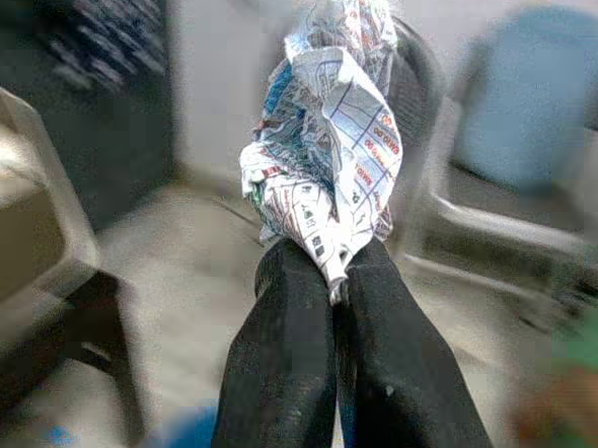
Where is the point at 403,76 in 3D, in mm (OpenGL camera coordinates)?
(147, 206, -576)

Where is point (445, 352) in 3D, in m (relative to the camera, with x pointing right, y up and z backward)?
(0.022, -0.020, -0.063)

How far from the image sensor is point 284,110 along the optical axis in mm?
108

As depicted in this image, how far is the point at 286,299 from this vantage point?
0.064 m

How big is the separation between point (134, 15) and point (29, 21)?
0.259 m

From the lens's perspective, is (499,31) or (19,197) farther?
(499,31)

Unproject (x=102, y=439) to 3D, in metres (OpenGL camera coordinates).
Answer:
(-0.393, -0.432, -0.811)

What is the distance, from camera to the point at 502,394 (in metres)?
0.982

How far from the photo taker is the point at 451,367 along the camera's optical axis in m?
0.061

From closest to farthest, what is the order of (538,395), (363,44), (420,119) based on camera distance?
1. (363,44)
2. (420,119)
3. (538,395)

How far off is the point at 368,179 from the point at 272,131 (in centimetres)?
3.8

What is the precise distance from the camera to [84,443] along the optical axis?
80.4 centimetres

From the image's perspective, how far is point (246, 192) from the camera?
0.326 feet

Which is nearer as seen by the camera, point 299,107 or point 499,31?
point 299,107

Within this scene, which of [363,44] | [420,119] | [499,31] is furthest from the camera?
[499,31]

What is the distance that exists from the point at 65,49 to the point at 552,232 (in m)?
1.165

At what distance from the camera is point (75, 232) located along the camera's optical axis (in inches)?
17.83

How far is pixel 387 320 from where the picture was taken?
6.2 centimetres

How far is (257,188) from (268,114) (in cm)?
2.7

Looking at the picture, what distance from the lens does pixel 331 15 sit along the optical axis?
0.091 metres

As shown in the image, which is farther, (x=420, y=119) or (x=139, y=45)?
(x=139, y=45)

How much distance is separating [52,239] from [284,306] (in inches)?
17.51

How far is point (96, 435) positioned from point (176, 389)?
17.0cm
